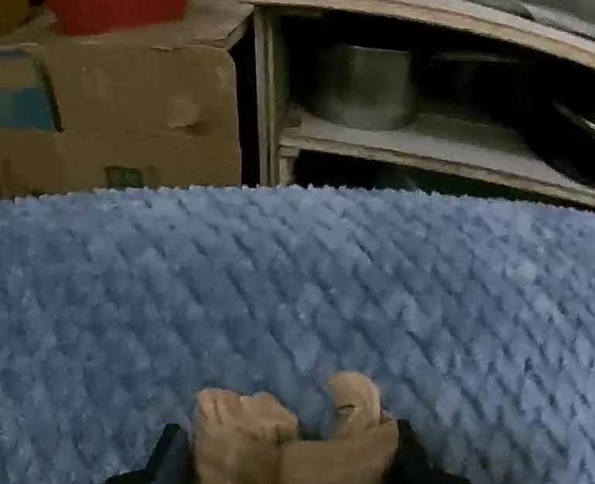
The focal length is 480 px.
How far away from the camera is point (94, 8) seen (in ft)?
1.422

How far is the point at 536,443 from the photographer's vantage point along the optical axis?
0.411 feet

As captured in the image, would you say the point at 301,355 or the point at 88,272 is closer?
the point at 301,355

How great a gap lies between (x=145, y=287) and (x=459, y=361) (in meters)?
0.110

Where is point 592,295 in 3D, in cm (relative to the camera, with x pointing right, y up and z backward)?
(12.2, -1.8, -17.1)

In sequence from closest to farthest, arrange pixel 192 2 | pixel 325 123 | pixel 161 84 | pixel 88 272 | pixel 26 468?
pixel 26 468
pixel 88 272
pixel 161 84
pixel 192 2
pixel 325 123

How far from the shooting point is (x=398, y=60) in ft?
1.922

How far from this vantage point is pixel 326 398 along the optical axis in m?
0.135

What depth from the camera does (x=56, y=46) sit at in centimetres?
40.9

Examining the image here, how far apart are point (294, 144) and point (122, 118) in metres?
0.238

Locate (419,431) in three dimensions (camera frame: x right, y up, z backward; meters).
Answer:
(0.036, -0.054, -0.128)

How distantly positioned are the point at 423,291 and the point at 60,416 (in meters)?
0.128

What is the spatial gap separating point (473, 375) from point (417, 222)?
0.072m

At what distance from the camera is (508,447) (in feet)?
0.407

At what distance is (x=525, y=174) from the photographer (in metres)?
0.588

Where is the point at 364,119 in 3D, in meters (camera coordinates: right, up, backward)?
(0.090, 0.167, -0.631)

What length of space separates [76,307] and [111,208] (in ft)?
0.173

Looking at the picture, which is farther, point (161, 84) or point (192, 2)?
point (192, 2)

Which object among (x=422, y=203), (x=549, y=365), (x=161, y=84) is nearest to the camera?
(x=549, y=365)

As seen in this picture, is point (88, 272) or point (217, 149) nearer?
point (88, 272)

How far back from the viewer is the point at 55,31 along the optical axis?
472 millimetres

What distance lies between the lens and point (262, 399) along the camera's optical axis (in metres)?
0.118

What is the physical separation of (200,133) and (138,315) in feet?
0.988
